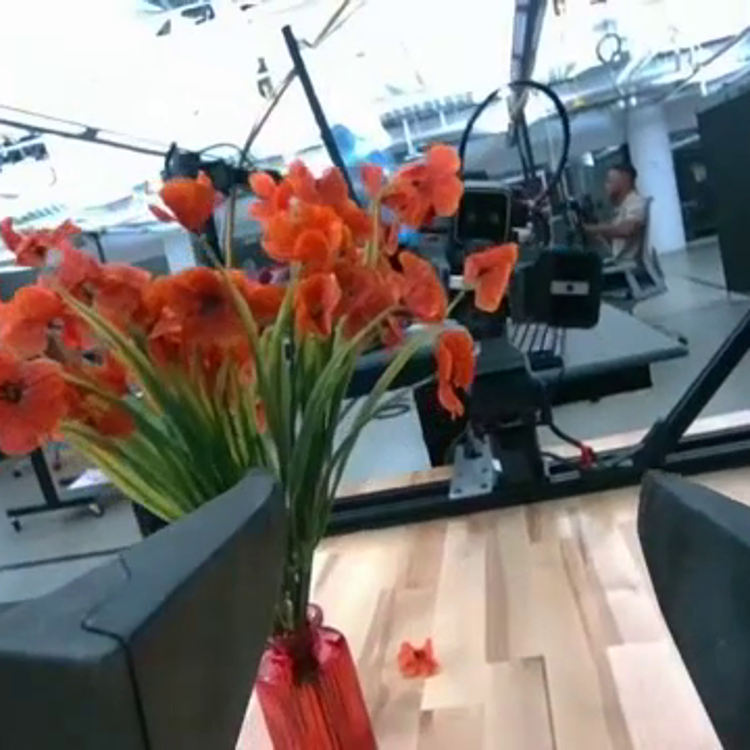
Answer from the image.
Q1. closest to fingertips? the orange-red bloom near x=11, y=388 / the red vase
A1. orange-red bloom

